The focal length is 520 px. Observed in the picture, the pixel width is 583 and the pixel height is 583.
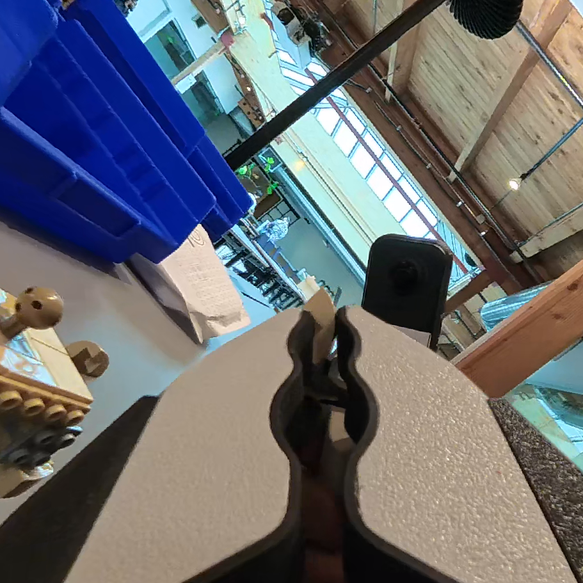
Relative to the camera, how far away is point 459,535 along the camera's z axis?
6.4 cm

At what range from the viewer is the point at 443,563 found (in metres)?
0.060

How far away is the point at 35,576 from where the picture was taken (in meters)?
0.062

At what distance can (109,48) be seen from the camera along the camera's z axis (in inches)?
28.83

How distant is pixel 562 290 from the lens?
164.1 cm

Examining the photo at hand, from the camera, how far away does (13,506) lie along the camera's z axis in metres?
0.164
